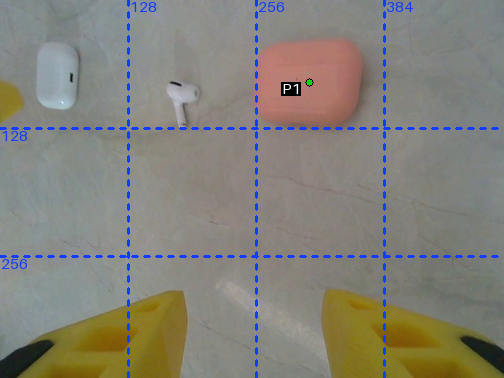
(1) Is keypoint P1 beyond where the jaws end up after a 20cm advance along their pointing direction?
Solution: Nope
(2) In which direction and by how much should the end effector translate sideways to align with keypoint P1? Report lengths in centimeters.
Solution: Right 3.0cm
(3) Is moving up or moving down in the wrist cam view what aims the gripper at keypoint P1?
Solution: Up
